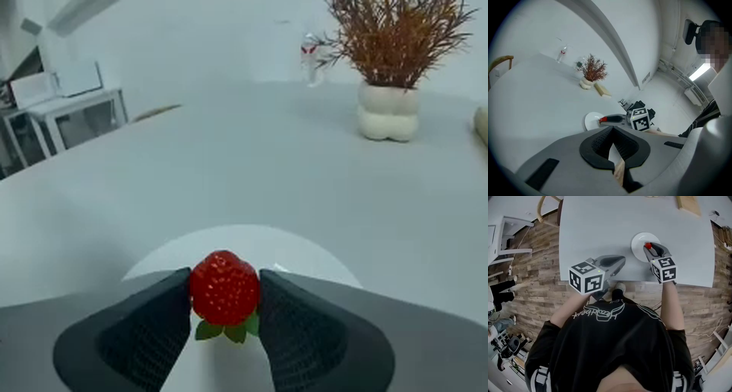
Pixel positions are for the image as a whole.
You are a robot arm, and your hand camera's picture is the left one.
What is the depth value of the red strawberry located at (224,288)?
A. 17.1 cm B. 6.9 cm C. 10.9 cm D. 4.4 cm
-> C. 10.9 cm
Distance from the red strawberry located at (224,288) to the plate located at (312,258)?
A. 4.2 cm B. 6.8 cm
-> B. 6.8 cm
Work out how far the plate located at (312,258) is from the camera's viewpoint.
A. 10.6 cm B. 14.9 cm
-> B. 14.9 cm
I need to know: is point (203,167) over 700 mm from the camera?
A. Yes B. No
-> B. No
